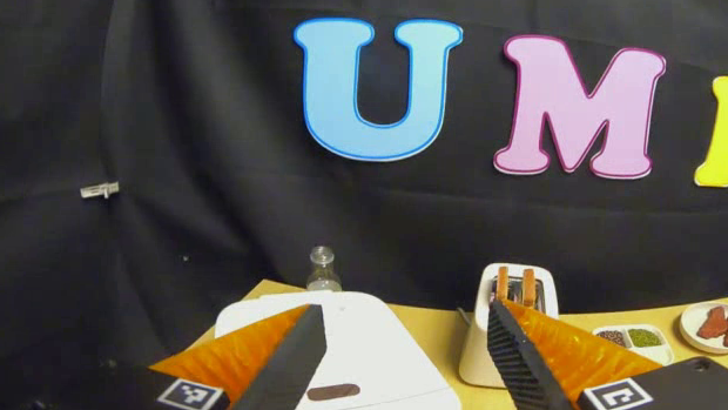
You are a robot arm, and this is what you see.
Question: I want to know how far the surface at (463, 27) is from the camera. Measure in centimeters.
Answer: 62.5cm

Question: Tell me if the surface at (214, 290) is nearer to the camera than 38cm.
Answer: nope

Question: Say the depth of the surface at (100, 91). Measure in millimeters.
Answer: 706mm

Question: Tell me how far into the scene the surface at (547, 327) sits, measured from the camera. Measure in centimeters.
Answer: 12.4cm

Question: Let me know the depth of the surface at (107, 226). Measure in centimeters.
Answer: 79.1cm

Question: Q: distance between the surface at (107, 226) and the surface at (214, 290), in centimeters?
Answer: 33.3cm

